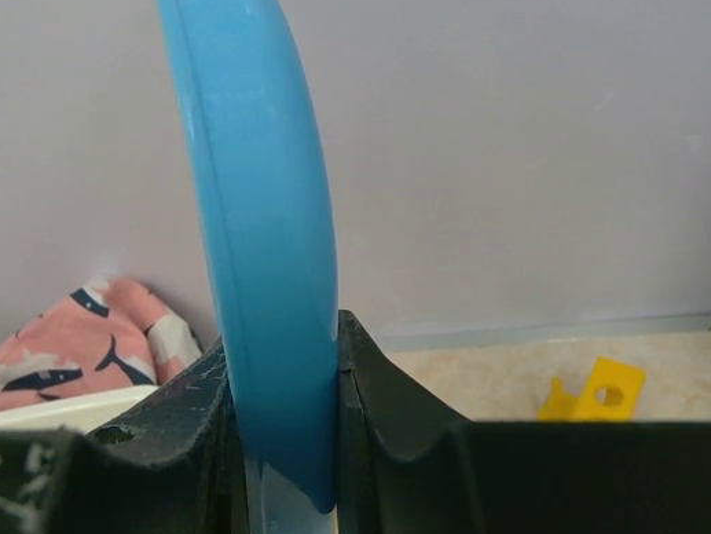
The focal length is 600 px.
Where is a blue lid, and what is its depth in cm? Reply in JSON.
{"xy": [241, 87], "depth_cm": 8.5}
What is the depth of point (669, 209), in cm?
55.4
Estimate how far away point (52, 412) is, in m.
0.483
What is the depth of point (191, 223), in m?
0.617
